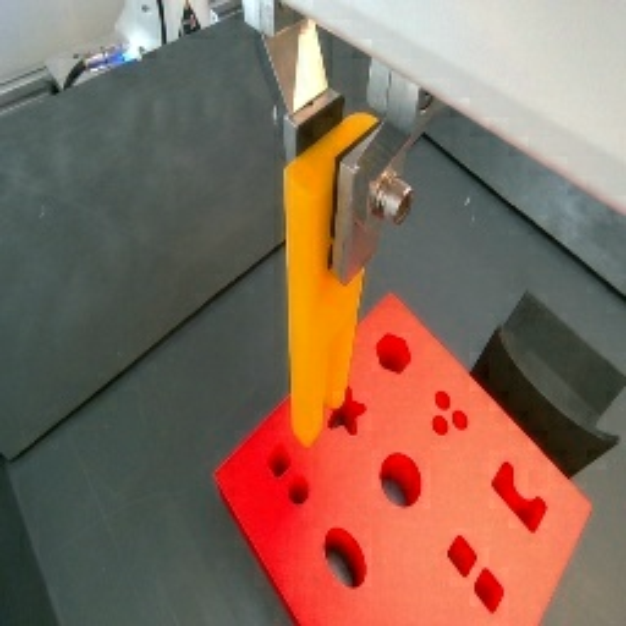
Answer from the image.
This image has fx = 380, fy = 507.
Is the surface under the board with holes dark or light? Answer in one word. Dark
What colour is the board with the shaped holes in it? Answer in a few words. Bright red
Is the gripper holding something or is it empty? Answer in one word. Holding
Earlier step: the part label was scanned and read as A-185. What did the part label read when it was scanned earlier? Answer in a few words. A-185
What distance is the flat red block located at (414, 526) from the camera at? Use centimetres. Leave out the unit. 30.9
